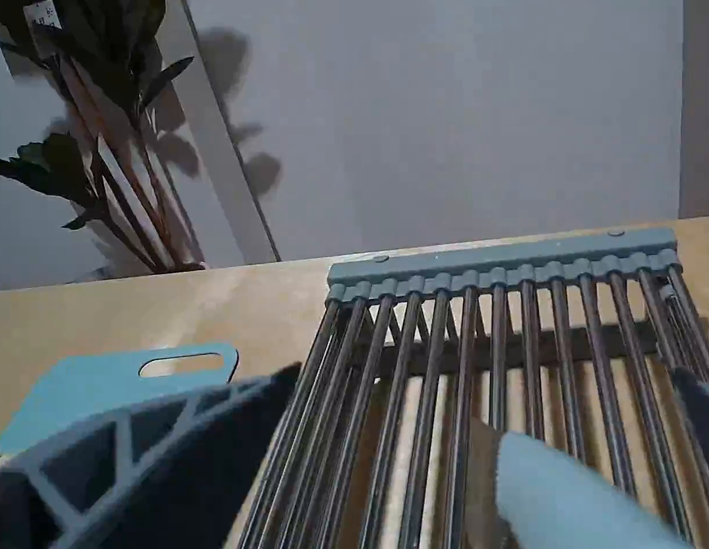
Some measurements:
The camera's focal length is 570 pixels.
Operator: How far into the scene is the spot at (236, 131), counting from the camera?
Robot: 1783mm
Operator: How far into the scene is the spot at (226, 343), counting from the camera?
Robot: 482mm
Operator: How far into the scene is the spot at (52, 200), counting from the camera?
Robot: 2079mm
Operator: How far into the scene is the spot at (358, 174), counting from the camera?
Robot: 1775mm
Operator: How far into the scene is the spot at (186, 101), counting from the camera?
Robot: 1579mm
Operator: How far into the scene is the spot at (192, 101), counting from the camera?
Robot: 1604mm
